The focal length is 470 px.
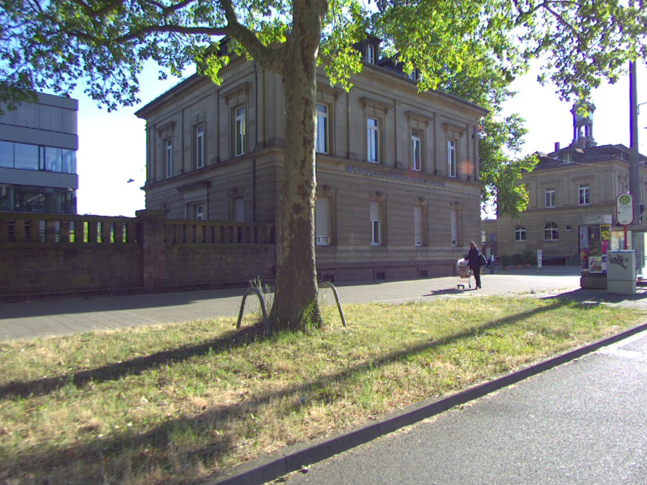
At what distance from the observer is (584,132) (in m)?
55.5

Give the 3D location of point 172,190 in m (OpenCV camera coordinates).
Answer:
(-8.20, -2.69, 24.86)

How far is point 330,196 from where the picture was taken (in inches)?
811

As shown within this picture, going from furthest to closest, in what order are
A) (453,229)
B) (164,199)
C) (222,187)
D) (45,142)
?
(45,142) > (453,229) > (164,199) > (222,187)

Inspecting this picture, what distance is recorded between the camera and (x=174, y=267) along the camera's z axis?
50.0 feet

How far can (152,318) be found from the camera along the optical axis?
31.0ft

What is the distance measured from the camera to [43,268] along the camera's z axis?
494 inches

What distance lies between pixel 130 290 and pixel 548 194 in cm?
5004

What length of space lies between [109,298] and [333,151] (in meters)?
11.4

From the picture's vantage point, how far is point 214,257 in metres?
16.3

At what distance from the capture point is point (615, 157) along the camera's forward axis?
158 ft

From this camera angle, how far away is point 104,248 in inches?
540

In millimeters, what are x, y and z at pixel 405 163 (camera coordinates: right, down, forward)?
(4105, -3865, 24123)

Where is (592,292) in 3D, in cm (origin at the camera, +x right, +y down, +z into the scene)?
(907, 162, 1641)

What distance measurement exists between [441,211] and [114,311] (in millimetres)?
19535

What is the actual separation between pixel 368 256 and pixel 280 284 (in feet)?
47.2

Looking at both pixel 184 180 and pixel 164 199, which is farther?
pixel 164 199

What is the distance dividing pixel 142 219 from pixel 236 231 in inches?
144

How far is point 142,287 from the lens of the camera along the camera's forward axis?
47.1 feet

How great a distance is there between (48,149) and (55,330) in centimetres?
4489

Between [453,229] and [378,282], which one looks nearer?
[378,282]

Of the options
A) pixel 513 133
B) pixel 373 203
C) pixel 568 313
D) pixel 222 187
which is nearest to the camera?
pixel 568 313

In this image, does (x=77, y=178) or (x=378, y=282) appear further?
(x=77, y=178)
